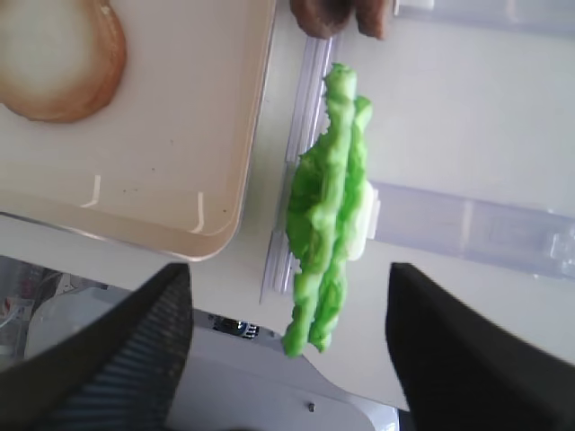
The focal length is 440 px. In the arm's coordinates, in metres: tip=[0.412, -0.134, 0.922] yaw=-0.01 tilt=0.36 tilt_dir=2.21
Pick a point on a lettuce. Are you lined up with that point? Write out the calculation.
Lettuce: at (329, 225)
Going straight down, the gripper lands at: (301, 273)
Offset right in the image ≈ 0.009 m
Offset up in the image ≈ 0.016 m
Image right, in the arm's axes = (cos(yaw), sin(yaw)) = (cos(-0.01), sin(-0.01)) = (1.000, -0.010)
Image up, in the arm's axes = (-sin(yaw), cos(yaw)) = (0.010, 1.000)
Move = offset right × image right + offset up × image up = 0.009 × (1.000, -0.010) + 0.016 × (0.010, 1.000) = (0.009, 0.016) m
New position = tip + move = (0.412, -0.134) + (0.009, 0.016) = (0.421, -0.118) m
Distance to move = √(0.009² + 0.016²) = 0.018 m
Lined up (within 0.02 m)? 0.018 < 0.02, so yes
